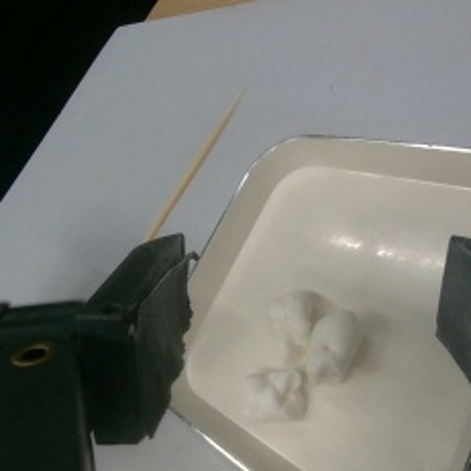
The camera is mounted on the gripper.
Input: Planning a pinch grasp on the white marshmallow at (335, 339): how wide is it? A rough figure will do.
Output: 18 millimetres
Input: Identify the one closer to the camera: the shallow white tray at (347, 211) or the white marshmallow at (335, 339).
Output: the white marshmallow
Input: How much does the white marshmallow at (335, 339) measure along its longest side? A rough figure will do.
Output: 30 millimetres
